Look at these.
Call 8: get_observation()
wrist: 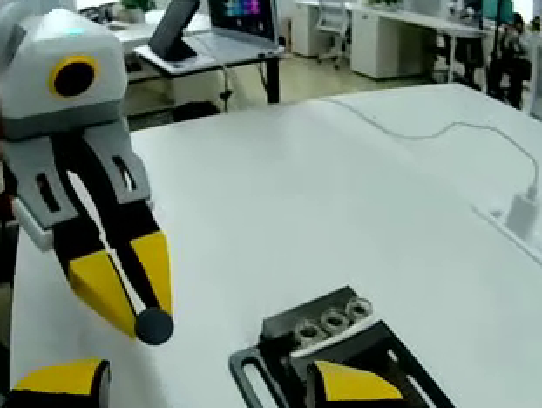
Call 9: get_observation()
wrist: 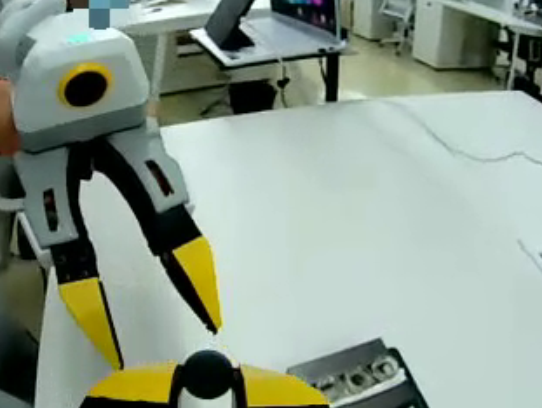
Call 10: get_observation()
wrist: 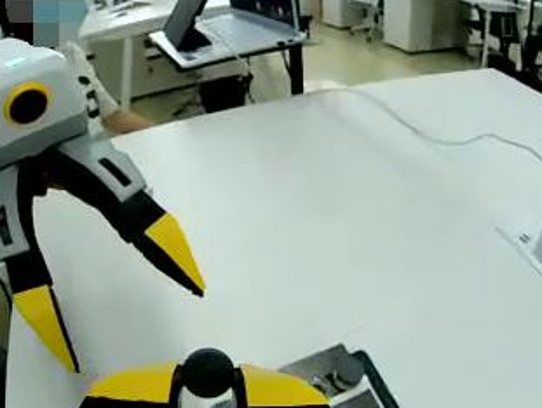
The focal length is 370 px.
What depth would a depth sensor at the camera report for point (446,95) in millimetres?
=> Looking through the camera, point (446,95) is about 729 millimeters away.
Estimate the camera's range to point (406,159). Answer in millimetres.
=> Point (406,159) has a depth from the camera of 533 millimeters.
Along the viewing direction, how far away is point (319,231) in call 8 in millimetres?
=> Looking through the camera, point (319,231) in call 8 is about 424 millimeters away.
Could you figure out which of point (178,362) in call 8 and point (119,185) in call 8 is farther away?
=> Of the two, point (178,362) in call 8 and point (119,185) in call 8, the farther is point (178,362) in call 8.
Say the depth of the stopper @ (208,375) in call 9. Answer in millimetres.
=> In camera coordinates, the stopper @ (208,375) in call 9 has a depth of 115 millimeters.
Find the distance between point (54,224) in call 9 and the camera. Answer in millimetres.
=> The distance from the camera to point (54,224) in call 9 is 166 millimeters.
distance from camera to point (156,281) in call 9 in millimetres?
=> Measured from the camera, point (156,281) in call 9 is 362 millimeters away.
